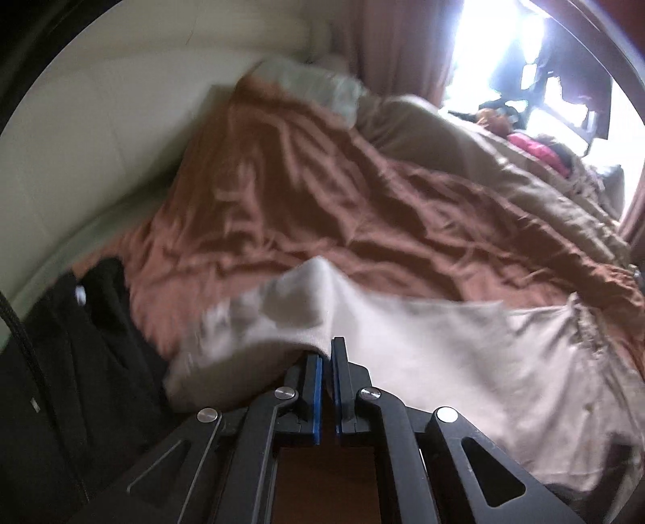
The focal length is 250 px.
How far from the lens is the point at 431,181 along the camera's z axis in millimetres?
537

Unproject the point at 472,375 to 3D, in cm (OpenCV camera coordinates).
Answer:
(18.6, 12.2, 25.1)

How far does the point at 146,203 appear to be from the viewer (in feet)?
1.438

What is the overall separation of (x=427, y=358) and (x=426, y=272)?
0.154 meters

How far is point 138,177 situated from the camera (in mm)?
418

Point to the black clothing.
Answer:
[81,363]

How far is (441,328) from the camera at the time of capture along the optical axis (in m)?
0.296

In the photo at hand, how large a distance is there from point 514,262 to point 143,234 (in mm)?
773

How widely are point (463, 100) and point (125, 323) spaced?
2.138m

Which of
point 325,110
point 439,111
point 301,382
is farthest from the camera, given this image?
point 439,111

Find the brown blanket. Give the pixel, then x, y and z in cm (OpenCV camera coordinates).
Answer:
(323, 209), at (-0.2, -11.7, 40.8)

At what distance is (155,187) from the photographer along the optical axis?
0.477m

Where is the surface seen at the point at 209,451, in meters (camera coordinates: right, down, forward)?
(-0.029, 0.044, 0.046)

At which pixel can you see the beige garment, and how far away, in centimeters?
(444, 363), 26.3 centimeters

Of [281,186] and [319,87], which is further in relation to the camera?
[319,87]

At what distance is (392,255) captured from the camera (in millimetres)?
388

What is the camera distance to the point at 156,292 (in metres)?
0.276

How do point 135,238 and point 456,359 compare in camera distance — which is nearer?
point 456,359

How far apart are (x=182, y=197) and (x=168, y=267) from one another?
0.178m

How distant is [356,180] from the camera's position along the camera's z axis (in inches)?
18.59
